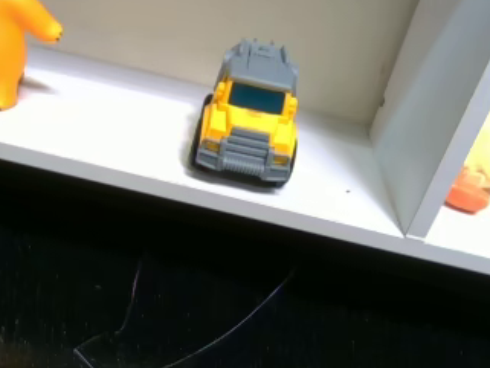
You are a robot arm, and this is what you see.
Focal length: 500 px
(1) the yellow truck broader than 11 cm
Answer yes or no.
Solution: No
